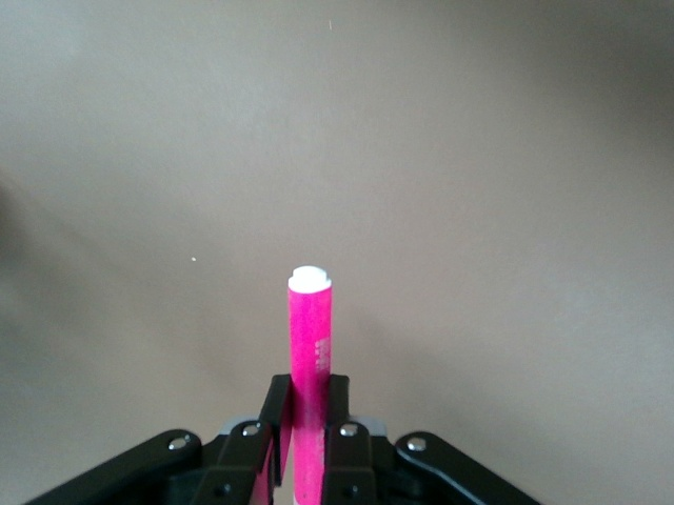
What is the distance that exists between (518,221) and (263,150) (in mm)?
211

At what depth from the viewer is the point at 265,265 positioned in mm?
334

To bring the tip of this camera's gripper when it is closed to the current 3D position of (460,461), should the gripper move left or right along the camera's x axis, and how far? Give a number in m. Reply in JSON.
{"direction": "right", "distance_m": 0.042}

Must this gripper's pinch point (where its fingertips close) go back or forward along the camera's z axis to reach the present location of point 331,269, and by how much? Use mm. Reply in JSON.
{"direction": "forward", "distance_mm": 166}

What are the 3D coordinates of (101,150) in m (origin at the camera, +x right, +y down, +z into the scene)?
(-0.202, -0.088, 0.342)

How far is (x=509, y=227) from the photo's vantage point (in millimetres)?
319

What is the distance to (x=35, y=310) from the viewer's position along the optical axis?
34.9cm

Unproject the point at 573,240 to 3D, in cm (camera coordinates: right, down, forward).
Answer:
(18.2, -1.1, 31.6)

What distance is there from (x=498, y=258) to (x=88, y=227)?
1.117 ft

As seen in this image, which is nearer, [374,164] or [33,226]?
[374,164]

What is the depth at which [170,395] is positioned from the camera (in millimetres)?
342

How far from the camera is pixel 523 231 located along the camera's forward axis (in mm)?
318

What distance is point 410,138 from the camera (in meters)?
0.32

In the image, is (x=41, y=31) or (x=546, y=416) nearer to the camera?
(x=546, y=416)

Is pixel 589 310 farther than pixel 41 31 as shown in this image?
No

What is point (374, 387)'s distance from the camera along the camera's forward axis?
330 mm

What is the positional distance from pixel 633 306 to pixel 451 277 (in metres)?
0.14

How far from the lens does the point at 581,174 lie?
31.4 centimetres

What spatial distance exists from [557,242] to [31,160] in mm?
443

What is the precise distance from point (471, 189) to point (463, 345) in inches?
4.87

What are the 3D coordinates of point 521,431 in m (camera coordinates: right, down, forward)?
(0.145, 0.142, 0.322)

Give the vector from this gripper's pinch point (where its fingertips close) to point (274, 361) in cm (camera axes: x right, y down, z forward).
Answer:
(-4.3, 2.9, 17.2)

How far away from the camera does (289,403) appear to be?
0.481ft

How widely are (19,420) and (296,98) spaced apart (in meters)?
0.36

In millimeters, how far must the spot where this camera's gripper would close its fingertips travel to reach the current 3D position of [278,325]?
175
